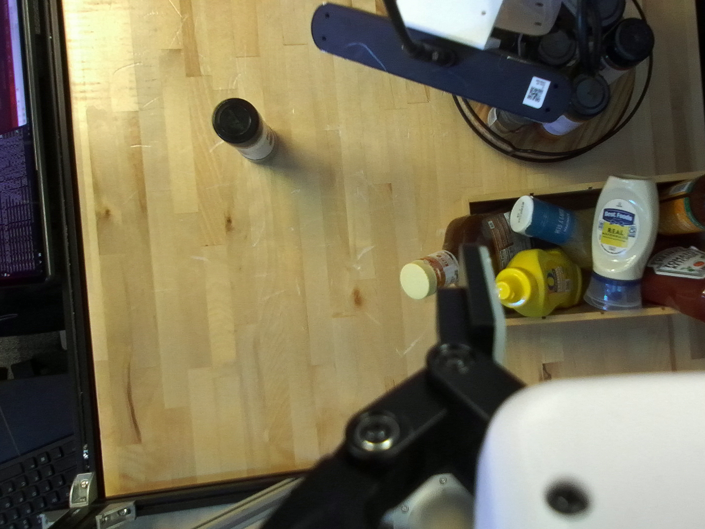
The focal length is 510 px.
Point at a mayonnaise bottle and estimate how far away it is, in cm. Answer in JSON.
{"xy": [626, 206], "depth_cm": 50.8}
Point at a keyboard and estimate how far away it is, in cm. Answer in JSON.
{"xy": [16, 491], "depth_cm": 74.6}
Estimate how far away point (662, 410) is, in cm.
8.4
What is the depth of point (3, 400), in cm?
77.2
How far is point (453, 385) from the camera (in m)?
0.11
